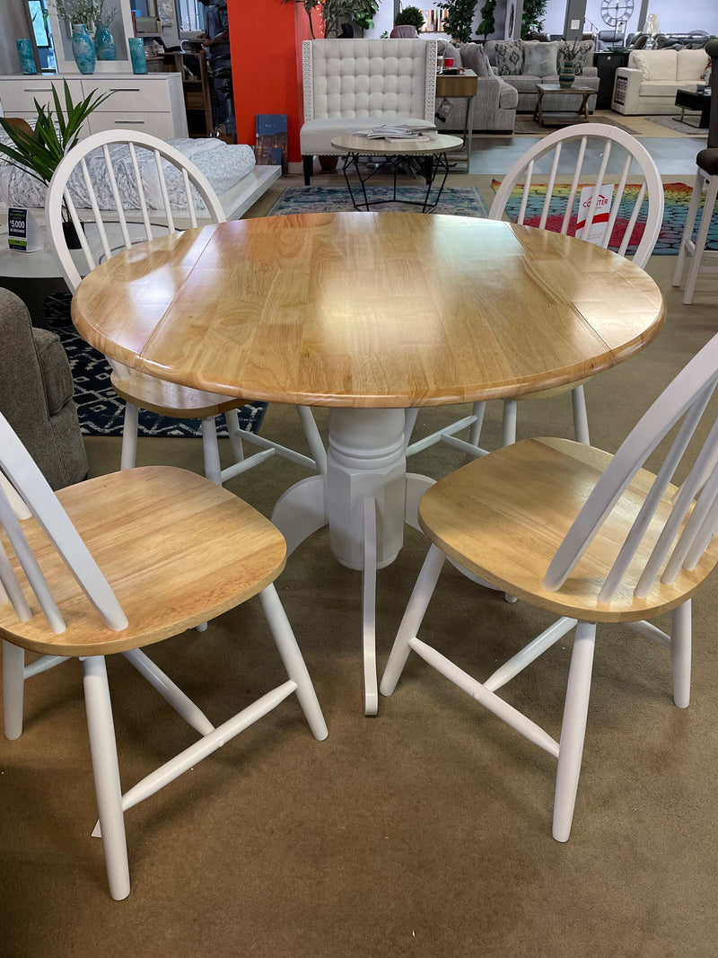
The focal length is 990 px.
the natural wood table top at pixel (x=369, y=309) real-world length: 3.3ft
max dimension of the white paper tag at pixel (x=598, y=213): 0.5ft
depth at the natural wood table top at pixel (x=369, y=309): 5.5ft
